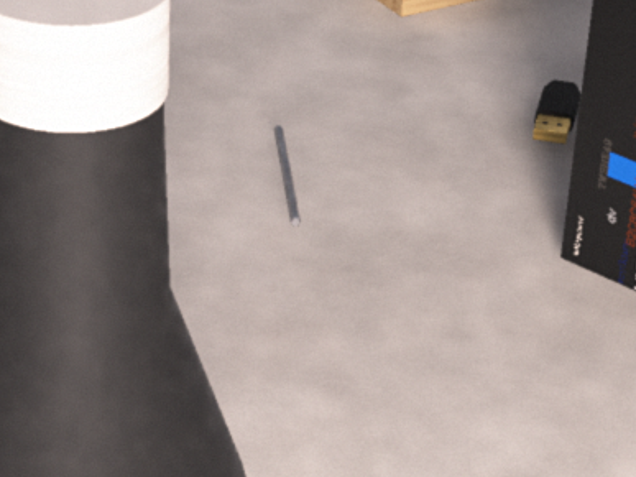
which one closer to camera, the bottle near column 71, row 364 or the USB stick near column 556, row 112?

The bottle

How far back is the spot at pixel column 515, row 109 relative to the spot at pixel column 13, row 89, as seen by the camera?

49.3cm

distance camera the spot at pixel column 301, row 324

68.4cm

